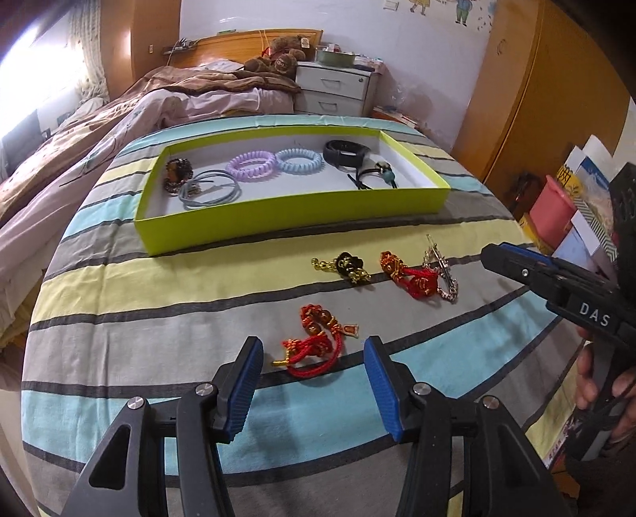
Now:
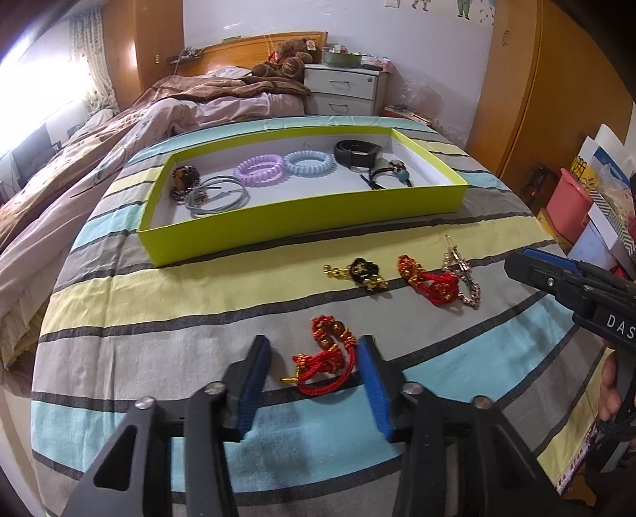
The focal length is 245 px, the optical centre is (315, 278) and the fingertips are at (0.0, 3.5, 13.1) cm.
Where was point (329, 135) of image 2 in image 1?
[319, 135]
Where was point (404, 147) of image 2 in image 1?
[391, 149]
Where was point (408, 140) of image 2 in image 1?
[395, 143]
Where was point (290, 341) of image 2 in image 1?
[281, 327]
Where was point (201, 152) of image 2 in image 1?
[195, 146]
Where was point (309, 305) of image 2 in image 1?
[298, 295]
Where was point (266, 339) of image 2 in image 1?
[258, 339]
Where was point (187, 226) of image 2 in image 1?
[180, 218]
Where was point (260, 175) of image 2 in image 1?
[251, 170]
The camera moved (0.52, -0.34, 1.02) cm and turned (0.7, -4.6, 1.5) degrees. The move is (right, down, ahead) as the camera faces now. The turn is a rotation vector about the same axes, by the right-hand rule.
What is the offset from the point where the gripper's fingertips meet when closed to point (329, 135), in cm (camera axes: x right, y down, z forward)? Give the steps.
Same point in image 1: (319, 135)
Lens distortion: too large to triangulate
Depth: about 26.3 cm
Right of the camera: about 1.7 cm
Down from the camera: about -17.4 cm
From the fingertips = (right, down, depth) - fingertips = (1.7, -17.4, 26.3) - (0.0, 3.5, 13.1) = (1.7, -20.9, 13.2) cm
Between the fingers? no
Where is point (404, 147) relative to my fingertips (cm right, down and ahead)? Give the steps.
Same point in image 1: (391, 149)
Lens distortion: too large to triangulate
Depth: about 26.1 cm
Right of the camera: about 11.1 cm
Down from the camera: about -16.4 cm
From the fingertips = (right, down, depth) - fingertips = (11.1, -16.4, 26.1) - (0.0, 3.5, 13.1) = (11.1, -19.9, 13.0) cm
Between the fingers? no
